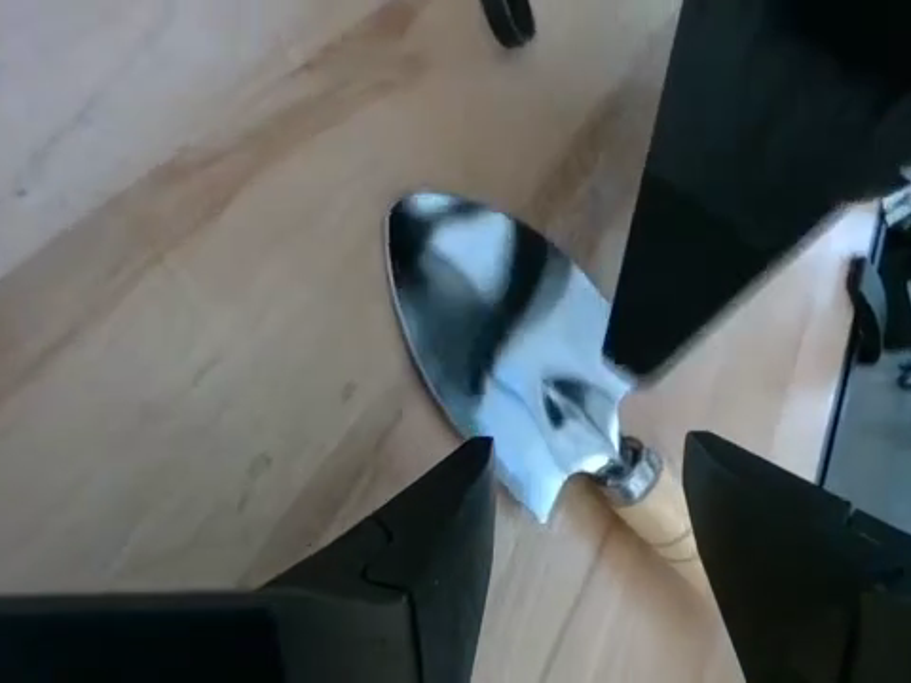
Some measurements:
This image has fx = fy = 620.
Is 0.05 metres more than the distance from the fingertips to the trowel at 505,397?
Yes

